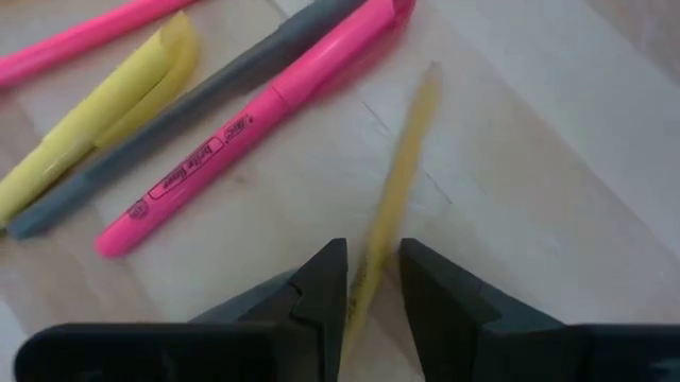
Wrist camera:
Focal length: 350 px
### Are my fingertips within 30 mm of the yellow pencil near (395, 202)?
yes

